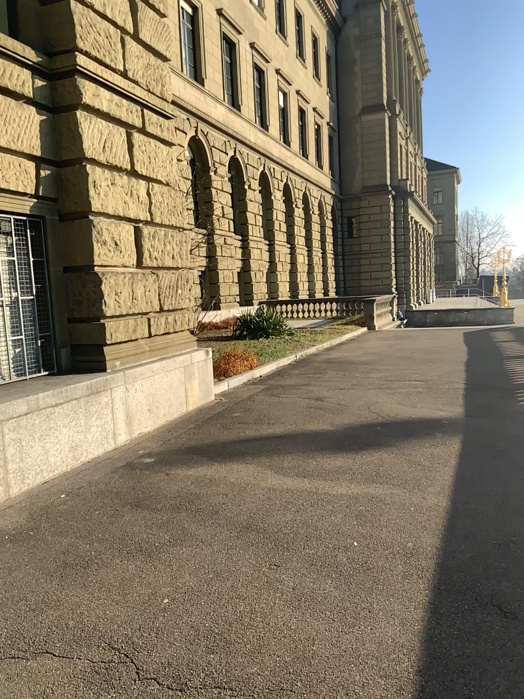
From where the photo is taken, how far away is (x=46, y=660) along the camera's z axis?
2404 mm

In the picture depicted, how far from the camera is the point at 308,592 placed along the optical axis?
2887 millimetres

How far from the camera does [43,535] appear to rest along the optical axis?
11.7ft

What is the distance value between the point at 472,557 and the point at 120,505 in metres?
2.28

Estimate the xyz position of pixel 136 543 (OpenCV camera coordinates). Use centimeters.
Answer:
(-73, 119, 343)

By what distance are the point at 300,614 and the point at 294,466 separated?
2020mm

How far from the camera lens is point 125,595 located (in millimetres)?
2875

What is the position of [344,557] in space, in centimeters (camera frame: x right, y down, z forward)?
(46, 120, 325)

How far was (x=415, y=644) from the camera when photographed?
8.12ft

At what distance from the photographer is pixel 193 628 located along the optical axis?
260cm

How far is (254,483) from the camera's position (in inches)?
172

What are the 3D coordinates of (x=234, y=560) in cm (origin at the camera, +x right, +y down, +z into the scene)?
(-15, 121, 323)

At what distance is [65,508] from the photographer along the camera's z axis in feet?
13.0

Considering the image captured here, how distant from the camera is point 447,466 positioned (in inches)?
184

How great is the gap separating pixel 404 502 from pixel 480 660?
163cm
